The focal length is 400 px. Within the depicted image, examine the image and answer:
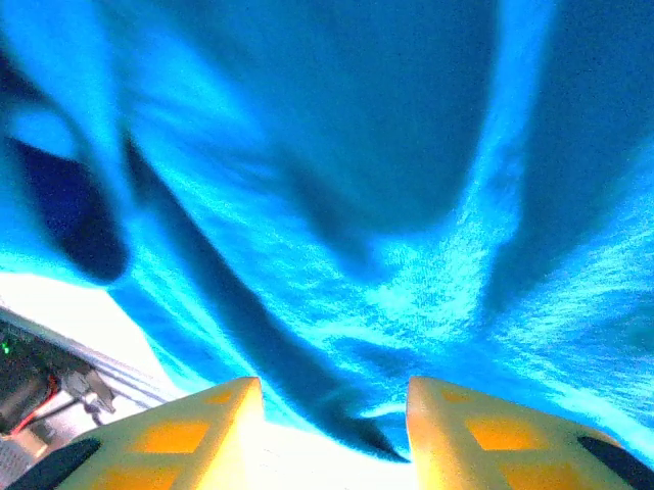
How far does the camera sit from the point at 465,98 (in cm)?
7.3

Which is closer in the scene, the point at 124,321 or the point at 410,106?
the point at 410,106

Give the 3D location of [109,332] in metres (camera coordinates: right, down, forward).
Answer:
(-0.143, 0.055, 0.260)

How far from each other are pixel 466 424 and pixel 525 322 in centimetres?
3.9

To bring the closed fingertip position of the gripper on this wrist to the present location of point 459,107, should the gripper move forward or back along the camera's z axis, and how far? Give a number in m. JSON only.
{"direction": "back", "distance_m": 0.018}

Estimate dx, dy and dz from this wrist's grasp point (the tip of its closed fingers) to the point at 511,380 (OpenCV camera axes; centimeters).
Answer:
(5.1, 0.3, 2.1)

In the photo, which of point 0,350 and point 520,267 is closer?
point 520,267

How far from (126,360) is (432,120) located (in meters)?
0.28

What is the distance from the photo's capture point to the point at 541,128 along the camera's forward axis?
0.233ft

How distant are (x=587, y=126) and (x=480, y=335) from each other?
5.9 cm

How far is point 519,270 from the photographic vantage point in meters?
0.09

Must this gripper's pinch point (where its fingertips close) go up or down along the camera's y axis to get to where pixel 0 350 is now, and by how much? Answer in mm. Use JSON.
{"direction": "down", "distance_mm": 59}

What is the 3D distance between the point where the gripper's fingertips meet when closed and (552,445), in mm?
46

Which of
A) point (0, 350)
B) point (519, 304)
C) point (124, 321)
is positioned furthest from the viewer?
point (0, 350)

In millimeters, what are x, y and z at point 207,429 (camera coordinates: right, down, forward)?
(-20, 31, 67)

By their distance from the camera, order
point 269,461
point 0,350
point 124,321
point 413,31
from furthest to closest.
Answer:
1. point 0,350
2. point 269,461
3. point 124,321
4. point 413,31

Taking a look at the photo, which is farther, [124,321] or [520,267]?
[124,321]

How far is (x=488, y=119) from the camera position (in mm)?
74

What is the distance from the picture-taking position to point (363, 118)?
0.08 meters

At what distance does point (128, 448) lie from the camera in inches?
2.45

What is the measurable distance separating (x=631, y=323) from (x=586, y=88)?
2.18 inches

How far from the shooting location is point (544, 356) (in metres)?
0.10

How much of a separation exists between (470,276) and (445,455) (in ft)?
0.14

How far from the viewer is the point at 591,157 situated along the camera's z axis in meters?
0.07

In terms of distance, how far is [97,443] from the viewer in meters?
0.06

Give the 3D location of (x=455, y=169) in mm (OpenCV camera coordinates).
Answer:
(26, -16, 83)
